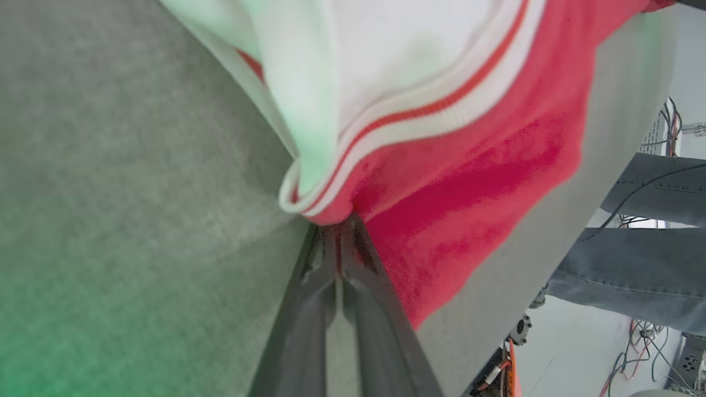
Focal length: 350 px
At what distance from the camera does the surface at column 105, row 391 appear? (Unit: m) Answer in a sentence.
Measured from the camera, the surface at column 105, row 391 is 0.080 m away.
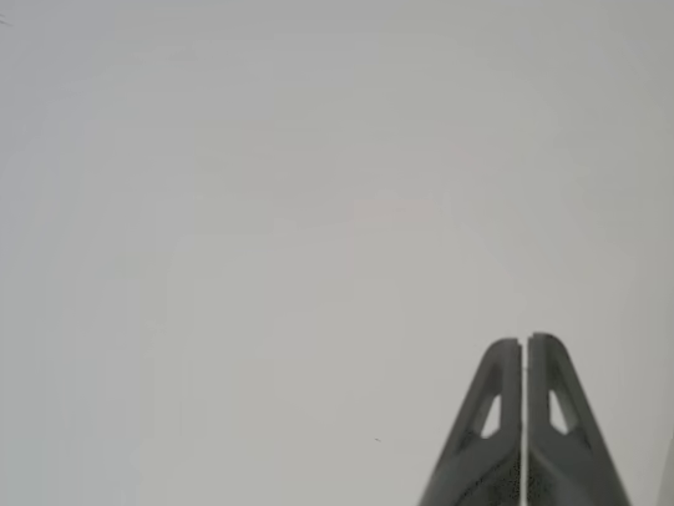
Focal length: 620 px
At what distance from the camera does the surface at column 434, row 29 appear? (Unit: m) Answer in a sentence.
Measured from the camera, the surface at column 434, row 29 is 0.461 m away.
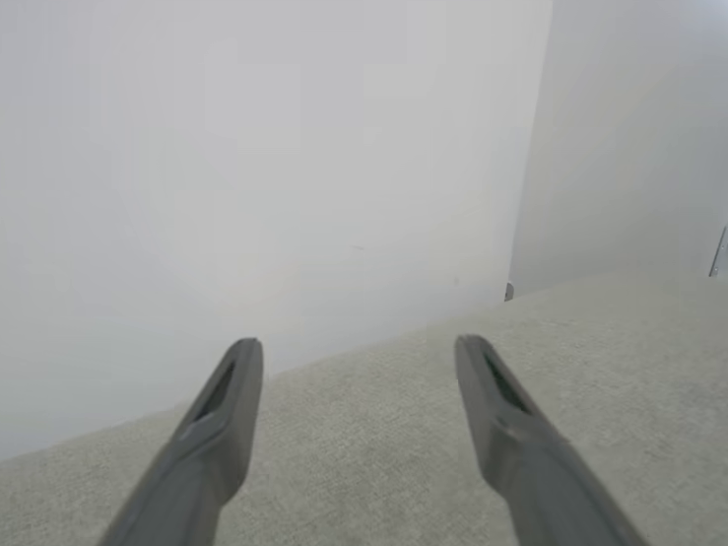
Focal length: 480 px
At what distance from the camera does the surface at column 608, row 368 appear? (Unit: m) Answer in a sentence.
Measured from the camera, the surface at column 608, row 368 is 0.306 m away.
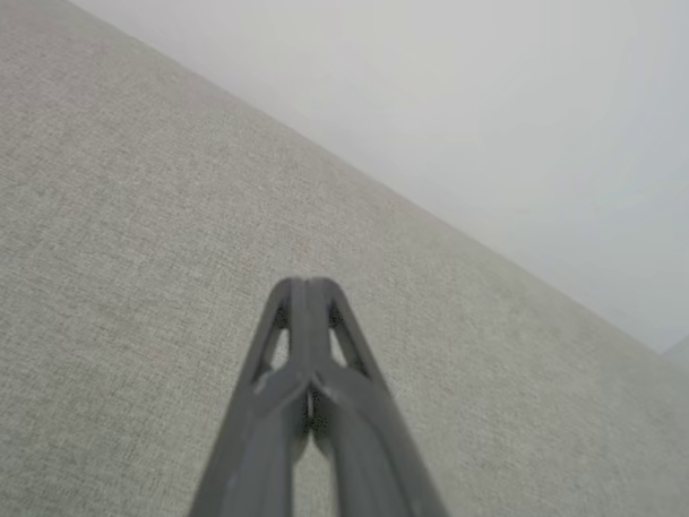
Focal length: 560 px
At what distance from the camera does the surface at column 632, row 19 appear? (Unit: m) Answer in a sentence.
Measured from the camera, the surface at column 632, row 19 is 0.572 m away.
